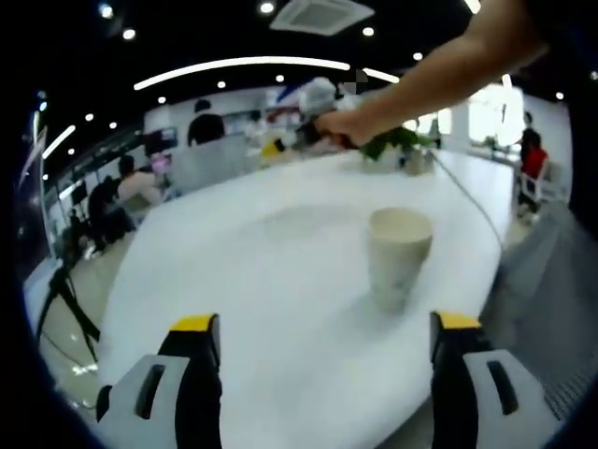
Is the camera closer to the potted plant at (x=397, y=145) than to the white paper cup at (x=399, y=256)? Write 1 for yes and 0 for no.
0
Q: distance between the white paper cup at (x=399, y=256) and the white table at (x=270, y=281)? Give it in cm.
19.8
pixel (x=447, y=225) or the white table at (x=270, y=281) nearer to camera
white table at (x=270, y=281)
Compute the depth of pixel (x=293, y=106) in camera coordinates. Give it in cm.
486.0
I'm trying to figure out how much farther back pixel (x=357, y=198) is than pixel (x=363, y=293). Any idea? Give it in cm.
30.3
